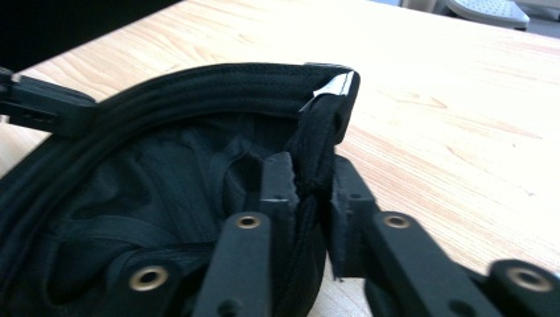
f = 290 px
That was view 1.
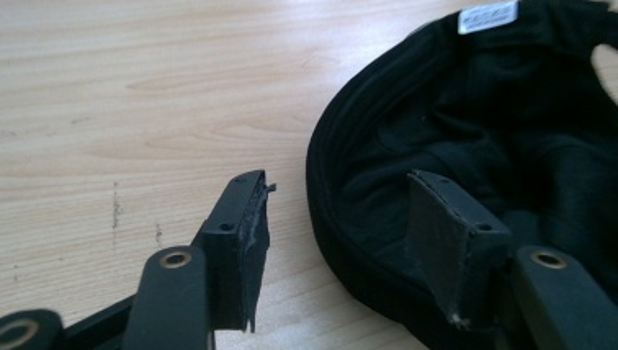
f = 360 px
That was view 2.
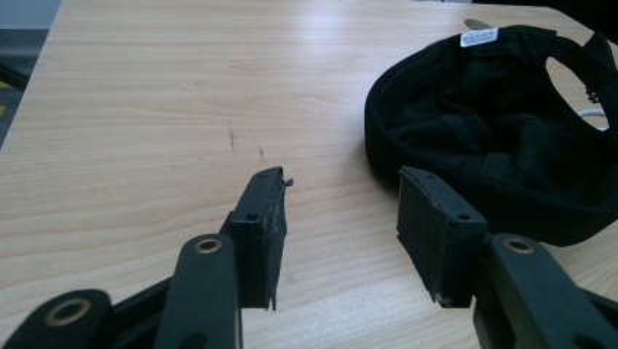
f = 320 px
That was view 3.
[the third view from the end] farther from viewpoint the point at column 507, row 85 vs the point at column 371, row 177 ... point at column 507, row 85
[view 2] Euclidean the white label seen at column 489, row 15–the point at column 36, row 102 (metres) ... 0.277
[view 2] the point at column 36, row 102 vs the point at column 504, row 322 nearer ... point at column 504, row 322
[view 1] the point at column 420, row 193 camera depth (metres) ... 0.192
